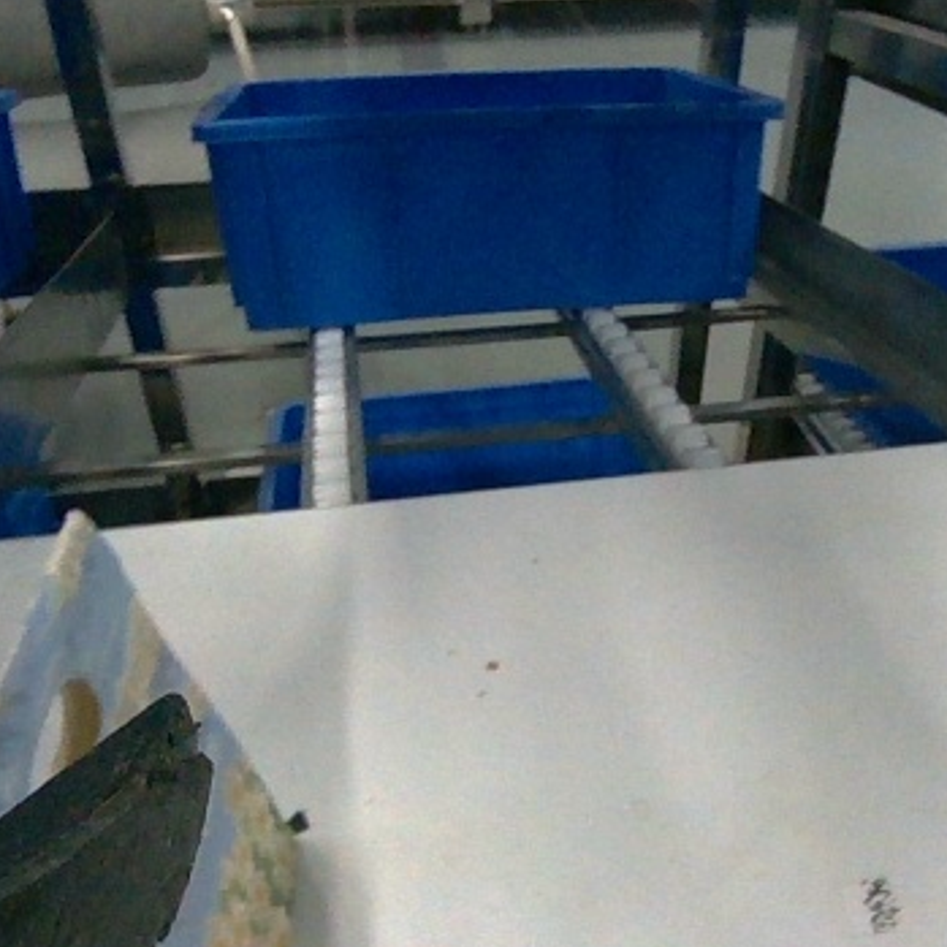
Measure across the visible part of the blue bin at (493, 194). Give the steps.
Actual span ≈ 43.3 cm
Opposite edges: (219, 208), (755, 182)
Span in pixels = √((755 - 219)² + (208 - 182)²) = 537 px
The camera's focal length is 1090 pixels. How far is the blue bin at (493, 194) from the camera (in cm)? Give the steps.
Depth = focal length × actual span / span in pixels = 1090 × 43.3 / 537 = 87.9 cm
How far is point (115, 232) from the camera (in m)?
1.078
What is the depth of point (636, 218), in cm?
89.6
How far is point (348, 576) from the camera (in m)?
0.474
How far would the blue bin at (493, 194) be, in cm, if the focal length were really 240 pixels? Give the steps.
Depth = focal length × actual span / span in pixels = 240 × 43.3 / 537 = 19.4 cm
